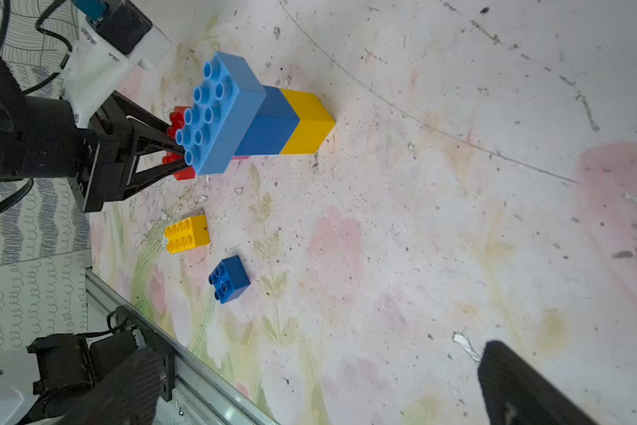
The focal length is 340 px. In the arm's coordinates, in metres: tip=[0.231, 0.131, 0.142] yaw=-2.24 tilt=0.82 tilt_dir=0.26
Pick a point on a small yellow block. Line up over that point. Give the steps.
Small yellow block: pixel (315, 126)
Going straight down, the gripper lands at: (466, 265)
Error right in the picture ≈ -0.098 m
Error up in the picture ≈ 0.081 m
Picture right, in the arm's axes = (cos(yaw), sin(yaw)) = (cos(-2.24), sin(-2.24)) = (-0.620, -0.784)
Picture up, in the arm's axes = (-sin(yaw), cos(yaw)) = (0.784, -0.620)
Move = error right * picture right + error up * picture up = -0.098 * (-0.620, -0.784) + 0.081 * (0.784, -0.620) = (0.124, 0.027) m
Goal = tip + move = (0.231, 0.131) + (0.124, 0.027) = (0.355, 0.158) m
Distance to move = sqrt(0.124^2 + 0.027^2) = 0.127 m
Lined up before the move (within 0.02 m)? 0.127 >= 0.02, so no
